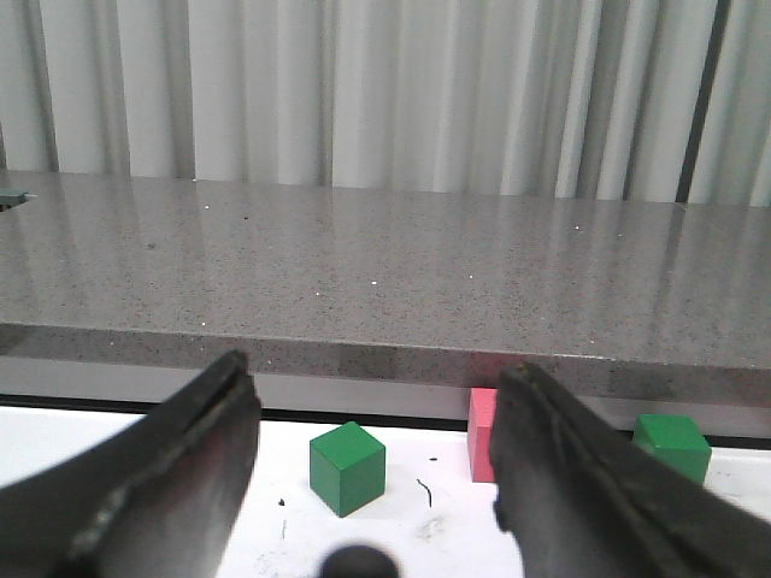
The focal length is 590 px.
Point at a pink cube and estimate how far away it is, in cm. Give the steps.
Position in the image: (483, 397)
Edges: (480, 481), (482, 389)
Size in the image = √((482 − 480)² + (481 − 389)²) = 92 px
True size ≈ 8.1 cm
Distance from the camera = focal length × true size / size in the image = 590 × 8.1 / 92 = 51.9 cm
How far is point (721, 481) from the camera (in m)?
0.548
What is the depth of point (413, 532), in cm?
48.1
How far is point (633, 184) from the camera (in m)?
1.178
